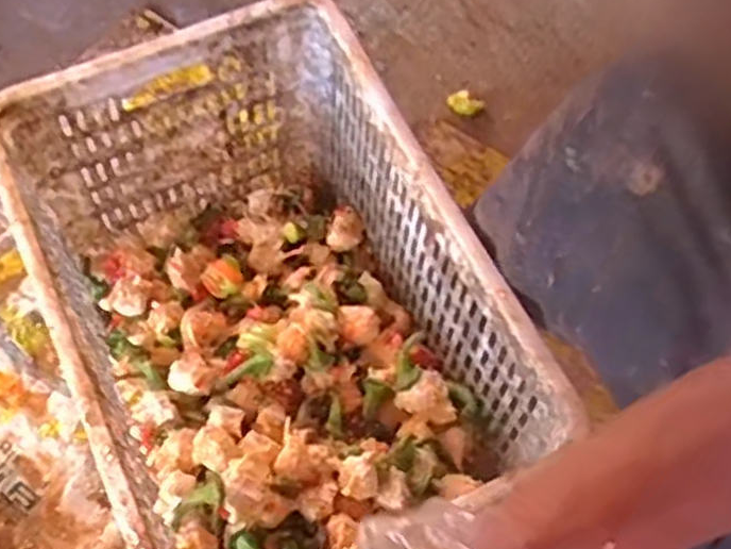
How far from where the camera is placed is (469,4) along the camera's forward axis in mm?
1258

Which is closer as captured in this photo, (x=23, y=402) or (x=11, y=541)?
(x=11, y=541)

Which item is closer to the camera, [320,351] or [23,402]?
[320,351]

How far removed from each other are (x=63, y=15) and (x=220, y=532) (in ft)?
2.780

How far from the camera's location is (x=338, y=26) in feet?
2.661

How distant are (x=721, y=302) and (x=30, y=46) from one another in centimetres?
102.7

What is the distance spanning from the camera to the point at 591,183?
490mm

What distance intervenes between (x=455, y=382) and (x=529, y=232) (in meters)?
0.333

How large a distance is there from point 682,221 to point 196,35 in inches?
20.39

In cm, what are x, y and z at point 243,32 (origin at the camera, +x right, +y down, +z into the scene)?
(-12.0, -23.1, 82.1)

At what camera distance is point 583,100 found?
0.508m

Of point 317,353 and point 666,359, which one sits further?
point 317,353

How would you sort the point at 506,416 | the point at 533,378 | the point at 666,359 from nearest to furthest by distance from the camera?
the point at 666,359
the point at 533,378
the point at 506,416

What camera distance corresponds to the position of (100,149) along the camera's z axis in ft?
2.778

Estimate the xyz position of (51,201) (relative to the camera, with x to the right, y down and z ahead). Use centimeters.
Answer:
(-33.6, -7.5, 87.0)

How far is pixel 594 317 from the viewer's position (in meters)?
0.503

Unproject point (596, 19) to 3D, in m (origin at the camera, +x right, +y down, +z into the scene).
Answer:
(0.339, -0.368, 1.274)

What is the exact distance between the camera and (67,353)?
629 millimetres

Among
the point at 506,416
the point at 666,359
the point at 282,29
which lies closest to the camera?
the point at 666,359

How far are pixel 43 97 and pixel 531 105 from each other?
0.649 metres

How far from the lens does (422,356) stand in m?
0.860

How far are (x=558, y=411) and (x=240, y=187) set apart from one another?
20.56 inches

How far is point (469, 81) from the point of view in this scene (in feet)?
3.894
